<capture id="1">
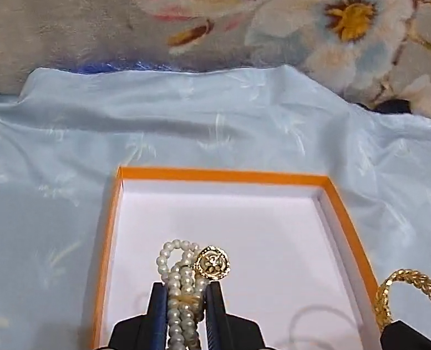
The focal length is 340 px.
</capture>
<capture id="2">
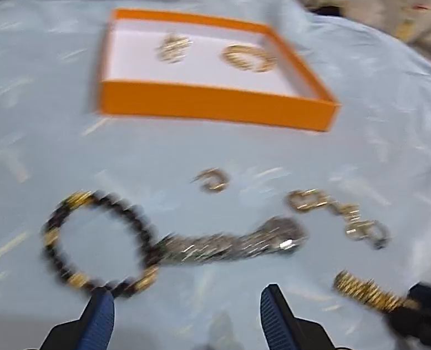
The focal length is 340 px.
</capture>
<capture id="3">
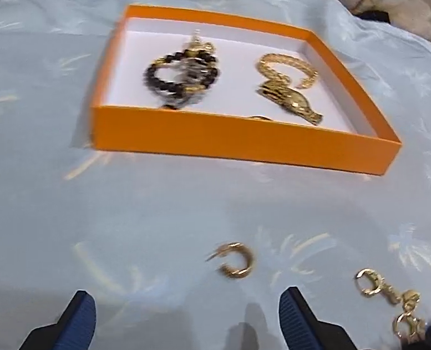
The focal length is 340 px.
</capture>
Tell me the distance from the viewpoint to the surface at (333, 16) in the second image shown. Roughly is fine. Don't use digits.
Sixty centimetres.

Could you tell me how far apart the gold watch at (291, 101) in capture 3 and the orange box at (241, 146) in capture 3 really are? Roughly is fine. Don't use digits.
Nine centimetres.

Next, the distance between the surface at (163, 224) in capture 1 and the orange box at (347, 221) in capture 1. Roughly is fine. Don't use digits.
Seventeen centimetres.

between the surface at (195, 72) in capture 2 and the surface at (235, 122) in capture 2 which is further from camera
The surface at (195, 72) in capture 2.

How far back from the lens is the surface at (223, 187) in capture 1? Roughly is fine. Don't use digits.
Thirty-three centimetres.

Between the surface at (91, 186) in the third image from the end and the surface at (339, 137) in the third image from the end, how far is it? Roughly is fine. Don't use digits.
Twenty-seven centimetres.

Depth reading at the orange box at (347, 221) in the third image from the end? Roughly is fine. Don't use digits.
Twenty-nine centimetres.

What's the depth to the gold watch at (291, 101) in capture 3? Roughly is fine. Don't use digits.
Twenty-seven centimetres.

